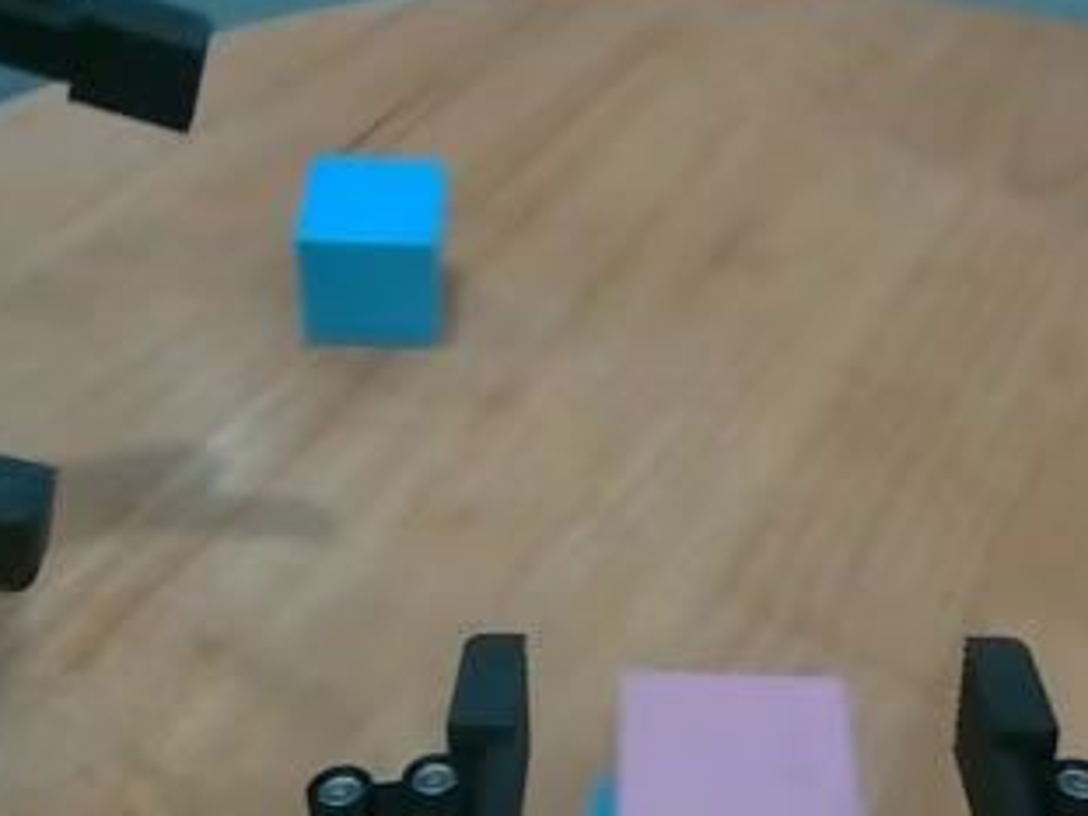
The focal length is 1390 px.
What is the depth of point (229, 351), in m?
0.306
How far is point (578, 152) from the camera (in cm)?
37.6
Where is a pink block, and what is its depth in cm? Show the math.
Position in the image: (736, 786)
Edges: (620, 812), (862, 812)
Size in the image = 862 - 620 = 242 px
Actual size ≈ 3.0 cm
Depth = focal length × actual size / size in the image = 1390 × 3.0 / 242 = 17.2 cm
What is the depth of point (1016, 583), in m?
0.276
